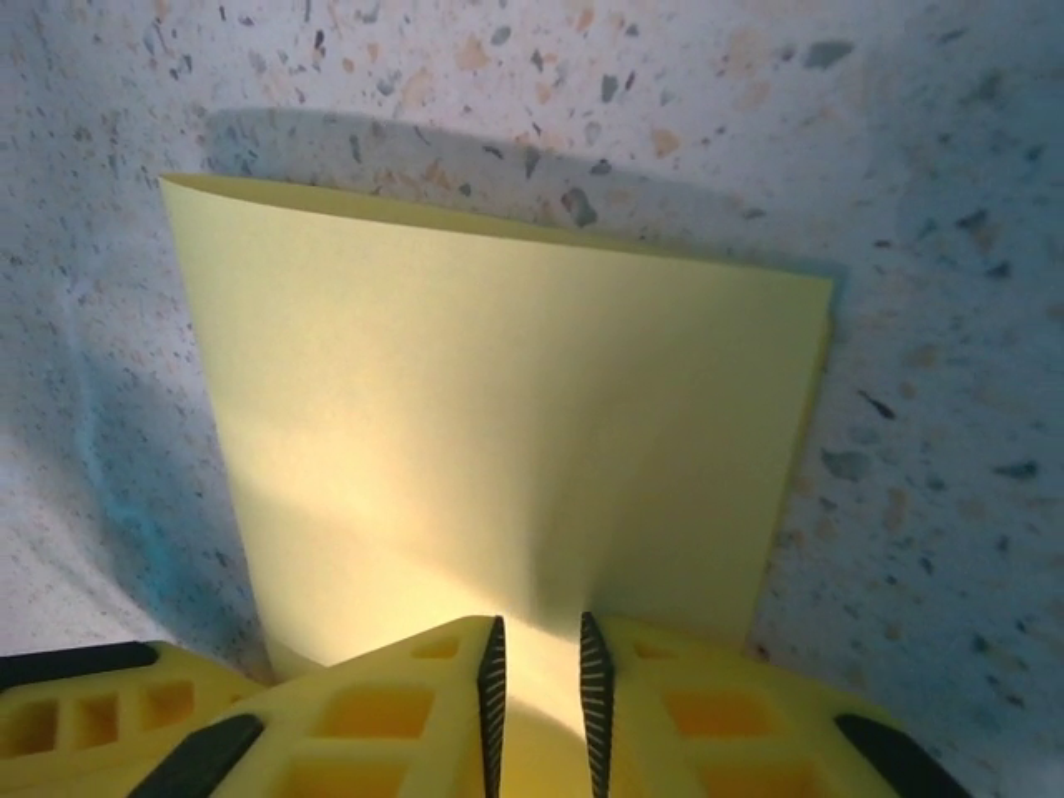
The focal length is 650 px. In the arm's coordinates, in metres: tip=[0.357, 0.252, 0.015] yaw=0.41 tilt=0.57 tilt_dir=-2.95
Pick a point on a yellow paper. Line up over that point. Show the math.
Yellow paper: at (534, 424)
Going straight down, the gripper lands at: (557, 632)
Error right in the image ≈ -0.002 m
Error up in the image ≈ 0.033 m
Image right, in the arm's axes = (cos(yaw), sin(yaw)) = (cos(0.41), sin(0.41)) = (0.917, 0.399)
Image up, in the arm's axes = (-sin(yaw), cos(yaw)) = (-0.399, 0.917)
Move = error right × image right + error up × image up = -0.002 × (0.917, 0.399) + 0.033 × (-0.399, 0.917) = (-0.015, 0.029) m
New position = tip + move = (0.357, 0.252) + (-0.015, 0.029) = (0.342, 0.281) m
Distance to move = √((-0.015)² + 0.029²) = 0.033 m
Lined up before the move (within 0.02 m)? 0.033 ≥ 0.02, so no
